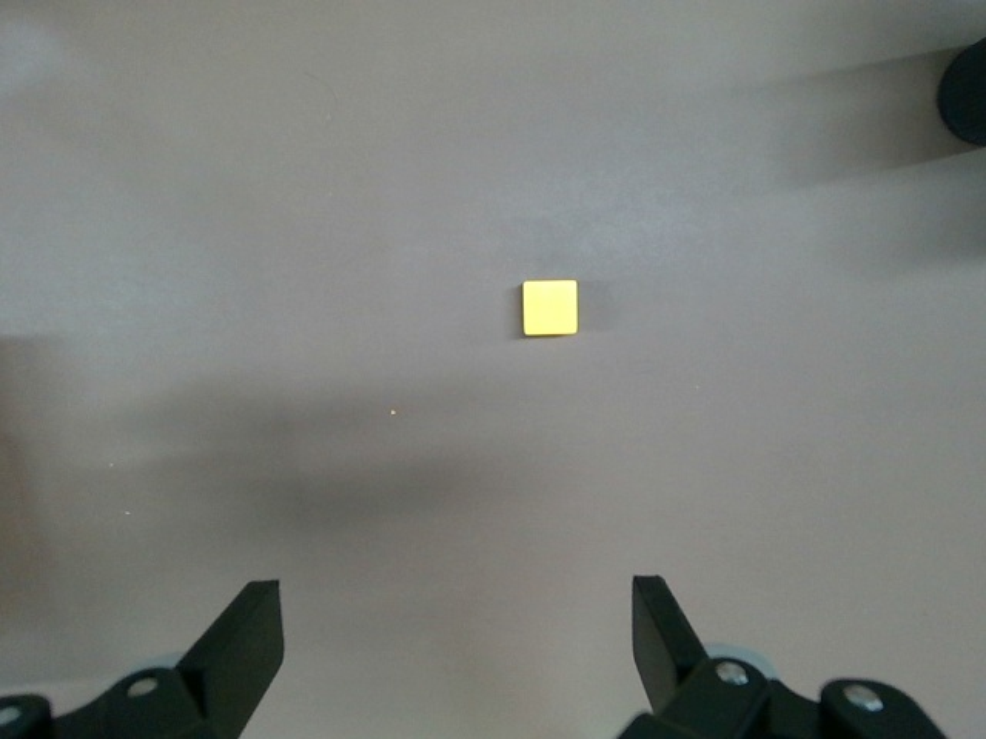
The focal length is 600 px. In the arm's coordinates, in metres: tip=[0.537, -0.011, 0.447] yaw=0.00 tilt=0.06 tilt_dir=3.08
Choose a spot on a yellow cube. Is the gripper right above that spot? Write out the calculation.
Yellow cube: at (549, 299)
Going straight down, the gripper lands at: (507, 380)
Offset right in the picture ~ 0.042 m
Offset up in the picture ~ 0.082 m
Picture right, in the arm's axes = (cos(yaw), sin(yaw)) = (cos(0.00), sin(0.00)) = (1.000, 0.000)
Picture up, in the arm's axes = (-sin(yaw), cos(yaw)) = (0.000, 1.000)
Move = offset right * picture right + offset up * picture up = 0.042 * (1.000, 0.000) + 0.082 * (0.000, 1.000) = (0.042, 0.082) m
Goal = tip + move = (0.537, -0.011) + (0.042, 0.082) = (0.579, 0.071) m
Distance to move = sqrt(0.042**2 + 0.082**2) = 0.092 m
Lined up (within 0.02 m)? 0.092 >= 0.02, so no
